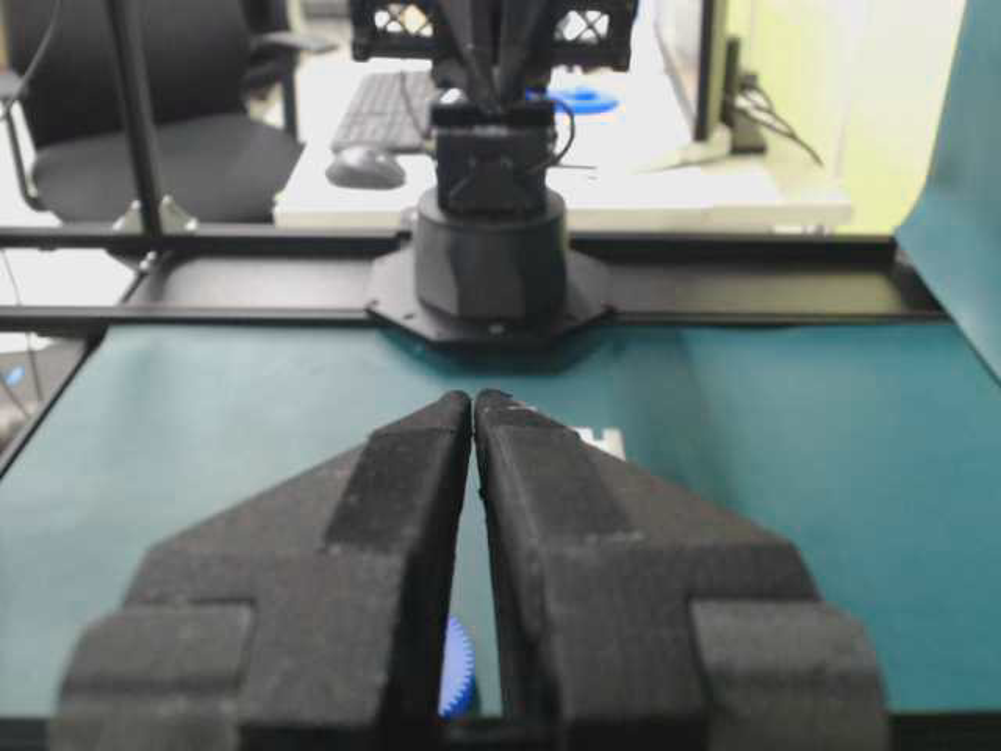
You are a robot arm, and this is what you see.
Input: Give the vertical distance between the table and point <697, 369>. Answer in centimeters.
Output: 0.0 cm
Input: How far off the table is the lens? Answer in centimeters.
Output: 31.7 cm
